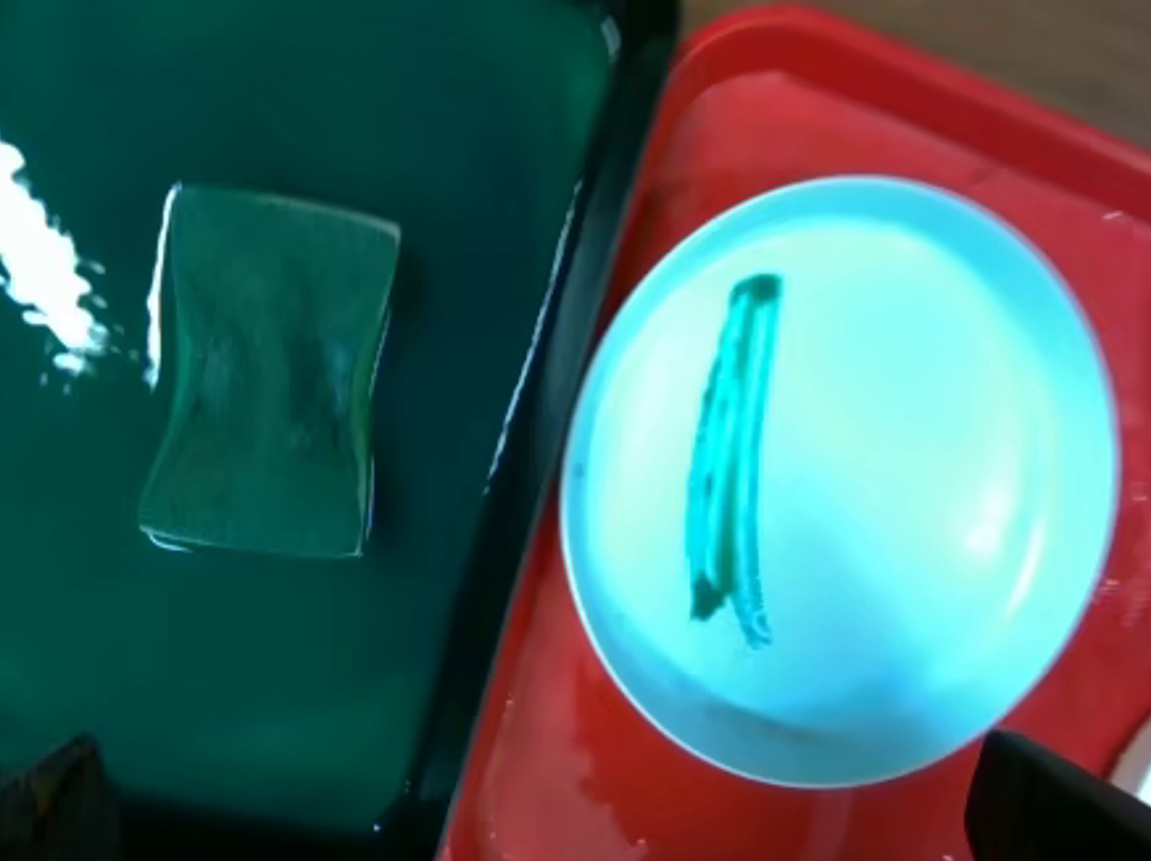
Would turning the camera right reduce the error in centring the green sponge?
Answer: No
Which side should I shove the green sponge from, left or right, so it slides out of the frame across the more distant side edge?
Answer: Left
